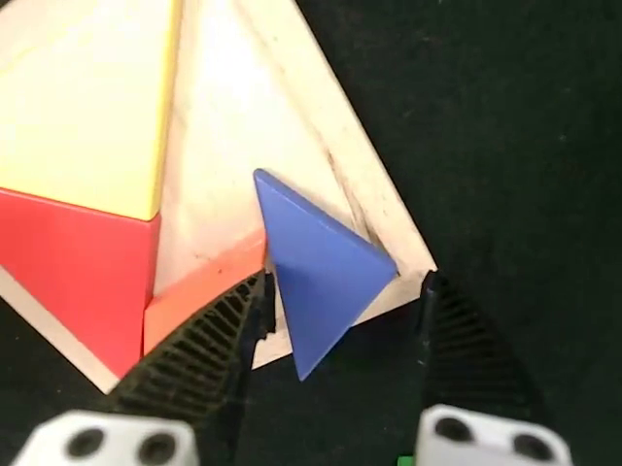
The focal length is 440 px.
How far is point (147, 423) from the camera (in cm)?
7.8
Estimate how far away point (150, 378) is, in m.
0.091
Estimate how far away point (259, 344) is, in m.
0.152
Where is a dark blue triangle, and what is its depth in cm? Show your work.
Position in the image: (321, 268)
Edges: (277, 275), (380, 250)
Size in pixels = √((380 - 277)² + (275 - 250)²) = 106 px
True size ≈ 3.2 cm
Distance from the camera = focal length × true size / size in pixels = 440 × 3.2 / 106 = 13.3 cm
